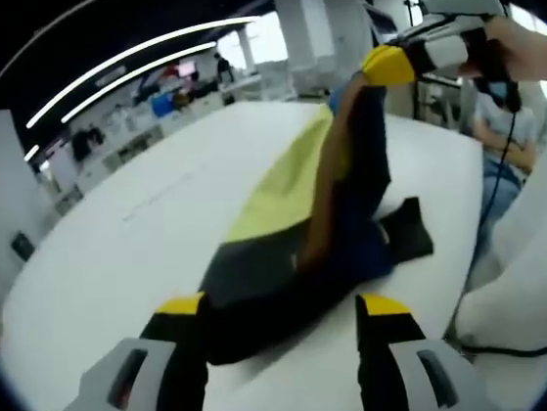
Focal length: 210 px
<question>Would the point at (238, 382) be more than 0.3 feet from the camera in this shot? Yes or no?</question>
<answer>yes</answer>
<question>Is distance camera to the point at (291, 57) smaller than 6 feet? Yes or no?</question>
<answer>no</answer>
<question>How far back from the lens is the point at (193, 41)?</question>
<answer>14.6 feet</answer>
<question>Work out whether the point at (420, 154) or the point at (138, 66) is the more distant one.</question>
<answer>the point at (138, 66)</answer>
<question>Tell me how far into the scene the point at (126, 96) sits, measured from the camera.</question>
<answer>14.7 feet</answer>
